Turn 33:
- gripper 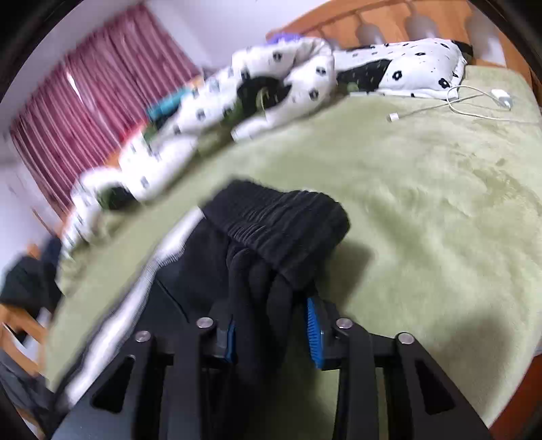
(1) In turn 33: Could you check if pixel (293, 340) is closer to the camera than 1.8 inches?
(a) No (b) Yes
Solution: a
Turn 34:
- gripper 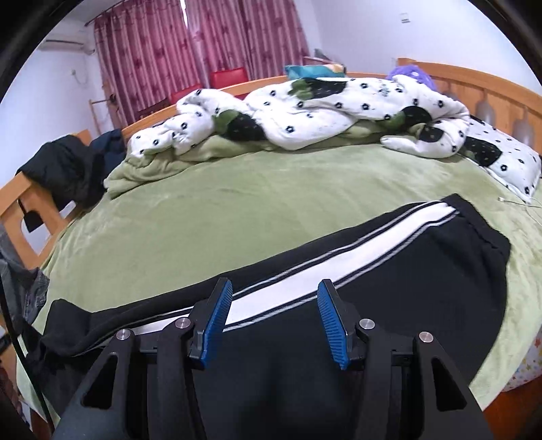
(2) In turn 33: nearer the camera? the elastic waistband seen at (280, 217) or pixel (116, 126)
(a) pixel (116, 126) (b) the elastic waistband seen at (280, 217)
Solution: b
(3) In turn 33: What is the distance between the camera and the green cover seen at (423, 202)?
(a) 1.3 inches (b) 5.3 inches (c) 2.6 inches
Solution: b
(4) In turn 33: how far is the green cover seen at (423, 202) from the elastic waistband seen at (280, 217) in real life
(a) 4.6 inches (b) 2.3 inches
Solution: a
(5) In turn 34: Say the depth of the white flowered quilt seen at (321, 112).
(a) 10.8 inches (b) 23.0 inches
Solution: b
